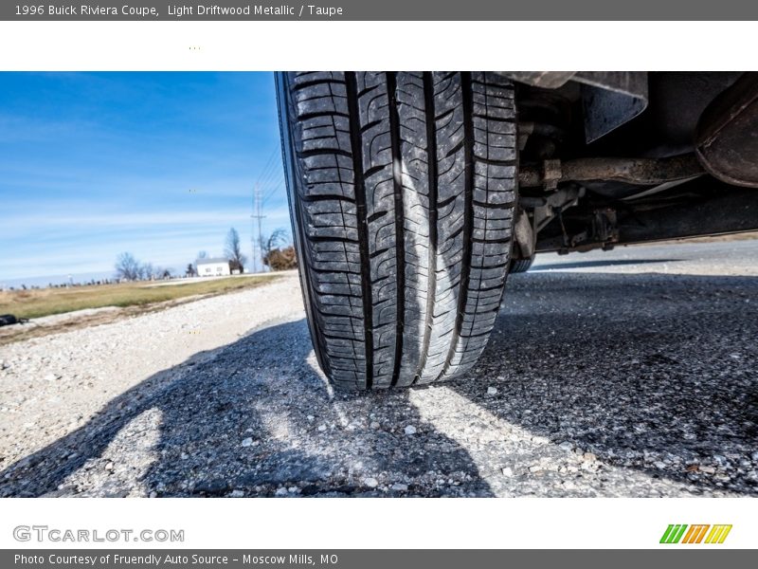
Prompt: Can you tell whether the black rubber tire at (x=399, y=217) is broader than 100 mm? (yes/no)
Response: Yes

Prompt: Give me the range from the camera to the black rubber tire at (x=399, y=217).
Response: Its depth is about 432 mm.

